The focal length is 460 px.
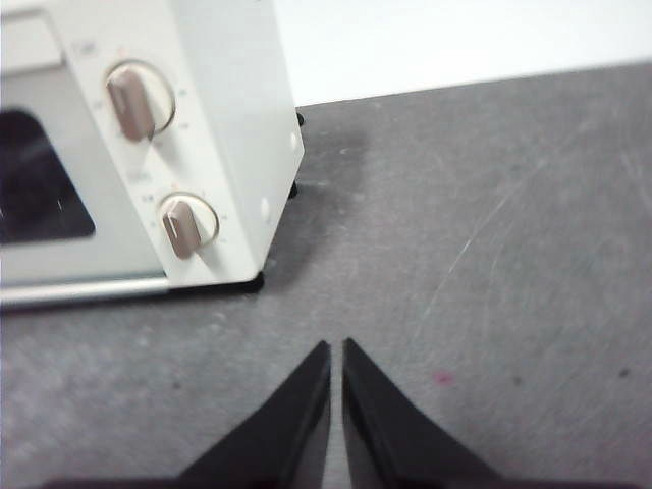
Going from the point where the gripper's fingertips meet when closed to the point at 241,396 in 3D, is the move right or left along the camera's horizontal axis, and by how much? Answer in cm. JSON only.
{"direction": "left", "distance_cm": 5.3}

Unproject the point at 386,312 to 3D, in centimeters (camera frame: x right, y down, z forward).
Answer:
(3.4, 4.5, 29.8)

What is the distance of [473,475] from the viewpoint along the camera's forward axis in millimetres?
65

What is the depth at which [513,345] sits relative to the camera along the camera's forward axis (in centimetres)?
25.8

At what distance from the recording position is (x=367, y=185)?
0.452 m

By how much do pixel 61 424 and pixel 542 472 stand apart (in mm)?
257

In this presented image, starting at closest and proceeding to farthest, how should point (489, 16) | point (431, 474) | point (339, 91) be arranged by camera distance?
1. point (431, 474)
2. point (489, 16)
3. point (339, 91)

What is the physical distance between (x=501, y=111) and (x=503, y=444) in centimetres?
43.9

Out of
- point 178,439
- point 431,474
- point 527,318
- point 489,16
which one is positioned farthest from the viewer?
point 489,16

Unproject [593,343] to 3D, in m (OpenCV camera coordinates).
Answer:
(0.141, 0.055, 0.251)

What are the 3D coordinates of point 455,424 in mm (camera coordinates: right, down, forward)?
(59, 88, 225)

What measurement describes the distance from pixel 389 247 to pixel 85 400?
0.752 ft

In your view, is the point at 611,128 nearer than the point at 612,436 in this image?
No

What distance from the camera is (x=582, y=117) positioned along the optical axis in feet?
1.637

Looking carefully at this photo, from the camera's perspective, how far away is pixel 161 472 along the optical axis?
0.231 meters

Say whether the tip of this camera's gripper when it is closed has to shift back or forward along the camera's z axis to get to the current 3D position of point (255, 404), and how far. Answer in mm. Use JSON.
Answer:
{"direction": "forward", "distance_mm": 133}

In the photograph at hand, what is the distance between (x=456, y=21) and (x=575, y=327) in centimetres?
50.1

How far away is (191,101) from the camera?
0.238 metres

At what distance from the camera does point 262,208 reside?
0.319 m

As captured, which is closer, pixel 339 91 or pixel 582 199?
pixel 582 199

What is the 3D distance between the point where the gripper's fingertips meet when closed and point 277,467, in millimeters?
56

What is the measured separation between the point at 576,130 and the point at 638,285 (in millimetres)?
248

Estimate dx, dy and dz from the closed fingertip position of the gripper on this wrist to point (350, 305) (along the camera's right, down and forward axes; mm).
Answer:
(10, 12, 187)

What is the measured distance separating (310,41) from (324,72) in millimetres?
47

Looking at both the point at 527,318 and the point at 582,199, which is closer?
the point at 527,318

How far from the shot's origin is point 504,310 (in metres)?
0.282

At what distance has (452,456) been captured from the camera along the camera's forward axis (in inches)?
2.74
